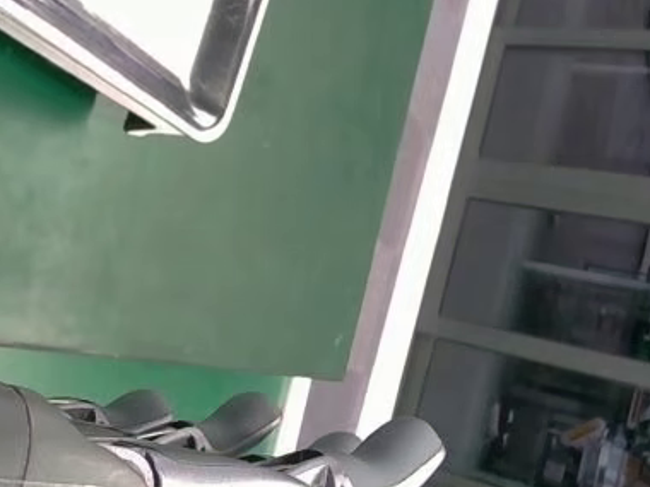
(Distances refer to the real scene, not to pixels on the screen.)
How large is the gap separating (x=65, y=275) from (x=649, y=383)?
239.7cm

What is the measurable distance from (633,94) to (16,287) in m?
2.71

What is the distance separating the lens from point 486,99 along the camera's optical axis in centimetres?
282.6

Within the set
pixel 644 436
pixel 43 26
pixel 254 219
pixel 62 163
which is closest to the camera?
pixel 43 26

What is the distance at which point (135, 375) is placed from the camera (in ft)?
1.58

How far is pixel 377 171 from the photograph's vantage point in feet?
2.20

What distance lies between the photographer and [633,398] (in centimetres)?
247.2

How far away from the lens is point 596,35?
2725mm

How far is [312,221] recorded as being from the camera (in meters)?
0.59

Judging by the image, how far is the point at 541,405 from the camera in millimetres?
2581

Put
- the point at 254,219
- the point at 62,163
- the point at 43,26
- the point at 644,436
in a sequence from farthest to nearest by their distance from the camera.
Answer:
the point at 644,436
the point at 254,219
the point at 62,163
the point at 43,26

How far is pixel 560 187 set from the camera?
263.9cm

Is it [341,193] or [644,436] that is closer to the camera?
[341,193]

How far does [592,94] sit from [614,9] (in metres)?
0.32

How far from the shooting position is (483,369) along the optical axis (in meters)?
2.67

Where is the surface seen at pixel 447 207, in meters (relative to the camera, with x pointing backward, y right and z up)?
(-2.692, 0.425, 0.127)

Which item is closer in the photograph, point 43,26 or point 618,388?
point 43,26

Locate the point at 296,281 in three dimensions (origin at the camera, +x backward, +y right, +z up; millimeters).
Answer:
(-586, -24, -30)

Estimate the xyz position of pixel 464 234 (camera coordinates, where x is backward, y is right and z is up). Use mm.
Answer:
(-2765, 498, 30)

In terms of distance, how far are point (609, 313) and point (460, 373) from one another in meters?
0.53

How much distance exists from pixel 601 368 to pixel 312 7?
7.290ft

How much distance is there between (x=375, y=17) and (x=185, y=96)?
1.172 ft

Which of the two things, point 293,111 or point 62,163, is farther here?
point 293,111
